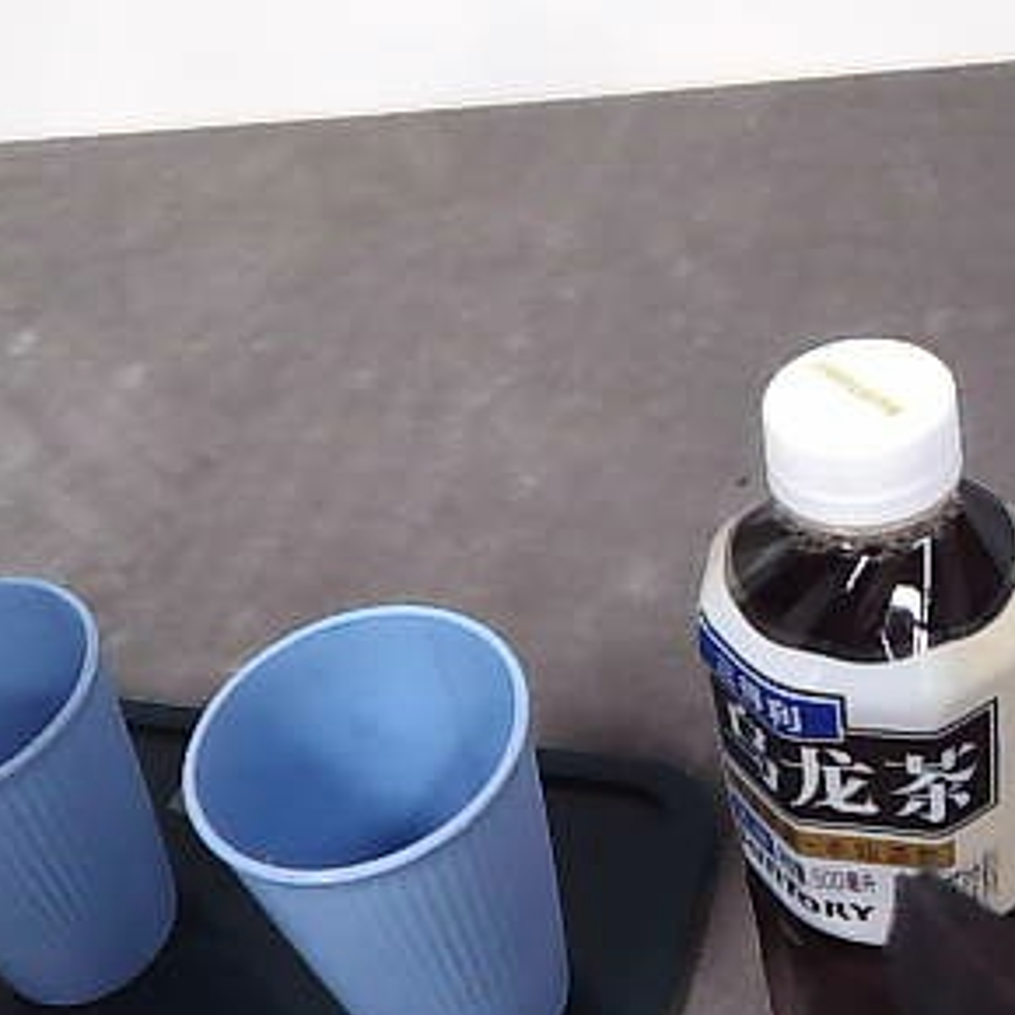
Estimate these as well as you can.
Picture a shutter sliding up over the image from the bottom. Which gets covered first: the white cap at (862, 418) or the bottle at (873, 607)?
=> The bottle.
Which of the bottle at (873, 607) or the white cap at (862, 418) leaves more empty space between itself and the top of the image?
=> The bottle.
